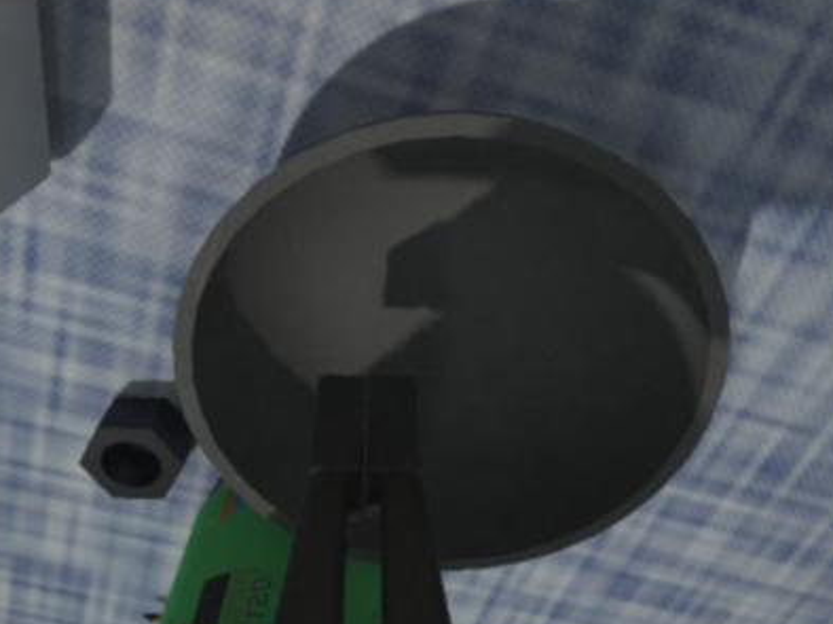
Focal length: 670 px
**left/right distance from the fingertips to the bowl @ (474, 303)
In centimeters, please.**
Around 2.0 centimeters right.

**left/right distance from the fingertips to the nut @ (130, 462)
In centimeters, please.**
Around 5.3 centimeters left.

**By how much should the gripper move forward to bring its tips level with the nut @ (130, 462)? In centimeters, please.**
About 1.9 centimeters, forward only.

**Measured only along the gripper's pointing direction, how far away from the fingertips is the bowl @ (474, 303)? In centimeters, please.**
2.2 centimeters forward.

